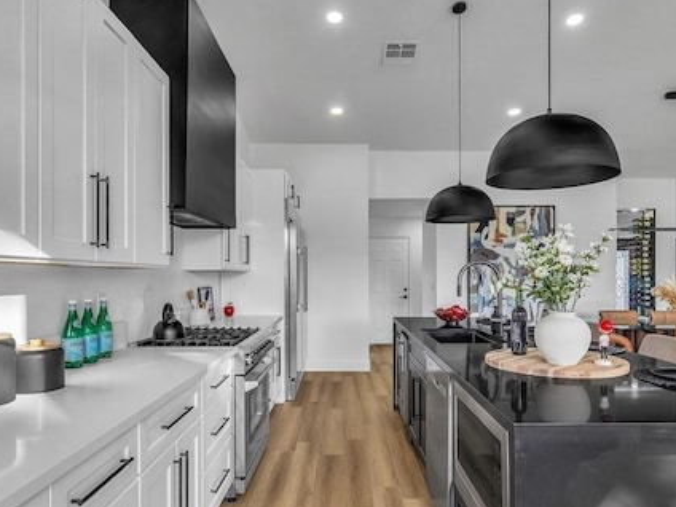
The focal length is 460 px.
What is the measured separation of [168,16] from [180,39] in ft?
0.41

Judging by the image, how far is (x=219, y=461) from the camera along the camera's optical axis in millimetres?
2331

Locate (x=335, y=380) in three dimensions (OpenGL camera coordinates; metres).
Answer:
(-0.03, -1.64, -5.86)

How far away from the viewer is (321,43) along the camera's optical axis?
3.91 metres

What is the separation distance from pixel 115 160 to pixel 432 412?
2004 millimetres

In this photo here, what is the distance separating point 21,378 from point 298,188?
5.17 metres

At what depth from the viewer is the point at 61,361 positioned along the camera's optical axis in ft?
5.37

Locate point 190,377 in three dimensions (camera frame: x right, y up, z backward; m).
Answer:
(-0.60, -0.51, -1.87)

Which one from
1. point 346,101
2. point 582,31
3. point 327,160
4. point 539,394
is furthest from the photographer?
point 327,160

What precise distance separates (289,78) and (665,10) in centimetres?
305

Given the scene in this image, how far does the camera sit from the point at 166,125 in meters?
2.52

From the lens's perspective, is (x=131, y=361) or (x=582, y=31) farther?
(x=582, y=31)

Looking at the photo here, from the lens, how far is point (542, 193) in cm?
691

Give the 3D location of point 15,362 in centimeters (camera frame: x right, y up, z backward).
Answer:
(-102, -35, -147)

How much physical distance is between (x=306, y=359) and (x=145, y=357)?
4267mm

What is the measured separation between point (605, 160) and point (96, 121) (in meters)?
2.01

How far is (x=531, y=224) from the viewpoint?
686cm

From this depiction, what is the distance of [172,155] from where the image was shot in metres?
2.56

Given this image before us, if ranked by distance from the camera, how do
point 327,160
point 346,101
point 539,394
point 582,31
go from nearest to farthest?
point 539,394
point 582,31
point 346,101
point 327,160

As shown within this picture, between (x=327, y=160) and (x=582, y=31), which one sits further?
(x=327, y=160)

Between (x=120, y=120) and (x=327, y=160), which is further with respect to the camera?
(x=327, y=160)

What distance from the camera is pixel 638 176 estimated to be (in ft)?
24.5

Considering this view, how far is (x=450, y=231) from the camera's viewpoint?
6.94m
